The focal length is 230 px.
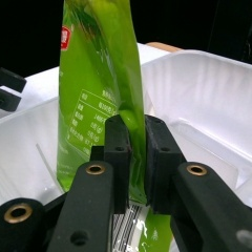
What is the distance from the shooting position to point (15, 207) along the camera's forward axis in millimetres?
57

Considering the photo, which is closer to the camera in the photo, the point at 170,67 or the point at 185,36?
the point at 170,67

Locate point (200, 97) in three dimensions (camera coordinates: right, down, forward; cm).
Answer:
(8.5, -3.4, 27.0)

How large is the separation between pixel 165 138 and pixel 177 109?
0.701 ft

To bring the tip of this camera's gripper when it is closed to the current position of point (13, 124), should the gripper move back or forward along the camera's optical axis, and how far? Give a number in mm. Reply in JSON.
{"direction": "forward", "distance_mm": 73}

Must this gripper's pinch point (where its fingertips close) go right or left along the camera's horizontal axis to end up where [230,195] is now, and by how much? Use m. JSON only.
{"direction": "right", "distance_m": 0.025}

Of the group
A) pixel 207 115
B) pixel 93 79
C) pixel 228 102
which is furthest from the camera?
pixel 207 115

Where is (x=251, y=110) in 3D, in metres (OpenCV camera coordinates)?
(0.120, -0.015, 0.226)

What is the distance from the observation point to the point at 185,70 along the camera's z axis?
0.869 feet

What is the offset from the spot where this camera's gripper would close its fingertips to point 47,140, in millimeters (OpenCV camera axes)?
(-78, 7, 103)

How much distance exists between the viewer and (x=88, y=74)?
12.6 centimetres

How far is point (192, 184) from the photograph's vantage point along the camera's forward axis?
6.5 centimetres

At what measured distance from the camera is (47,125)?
0.210m

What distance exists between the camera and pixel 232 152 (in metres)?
0.256

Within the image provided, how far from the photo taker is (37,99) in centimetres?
38.5

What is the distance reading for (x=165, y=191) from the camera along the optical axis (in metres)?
0.080

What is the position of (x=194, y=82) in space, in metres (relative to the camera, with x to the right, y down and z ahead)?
(0.078, -0.050, 0.266)

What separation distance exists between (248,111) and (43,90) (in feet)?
1.069

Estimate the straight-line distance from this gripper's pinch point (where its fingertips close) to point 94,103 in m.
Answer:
0.033

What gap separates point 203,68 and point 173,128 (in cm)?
7.9

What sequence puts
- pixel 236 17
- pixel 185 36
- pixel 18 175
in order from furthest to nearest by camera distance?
pixel 185 36, pixel 236 17, pixel 18 175

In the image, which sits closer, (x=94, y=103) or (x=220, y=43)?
(x=94, y=103)

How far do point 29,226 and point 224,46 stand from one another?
1476mm

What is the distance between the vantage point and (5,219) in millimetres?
53

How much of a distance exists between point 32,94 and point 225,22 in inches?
46.78

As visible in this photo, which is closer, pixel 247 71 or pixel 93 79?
pixel 93 79

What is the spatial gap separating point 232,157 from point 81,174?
0.224 meters
